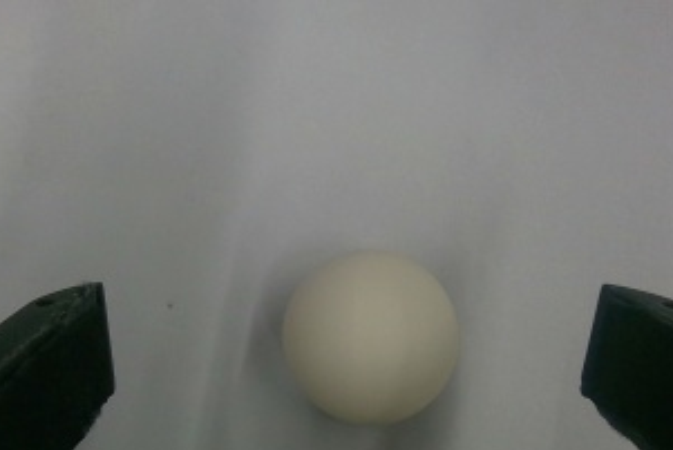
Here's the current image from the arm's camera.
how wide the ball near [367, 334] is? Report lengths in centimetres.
To fit around the ball near [367, 334], the fingers should spread 4.0 cm.
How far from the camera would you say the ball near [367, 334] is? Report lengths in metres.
The ball near [367, 334] lies at roughly 0.101 m from the camera.
